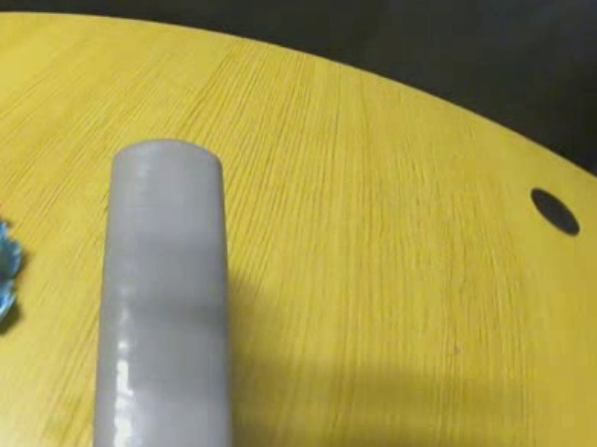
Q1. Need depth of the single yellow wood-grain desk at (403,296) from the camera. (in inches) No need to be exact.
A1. 10 inches

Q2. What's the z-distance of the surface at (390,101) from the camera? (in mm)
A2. 406 millimetres

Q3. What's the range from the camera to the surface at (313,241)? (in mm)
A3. 250 millimetres

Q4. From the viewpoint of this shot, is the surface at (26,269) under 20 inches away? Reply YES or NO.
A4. YES

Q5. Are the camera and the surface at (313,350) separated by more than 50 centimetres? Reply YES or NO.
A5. NO

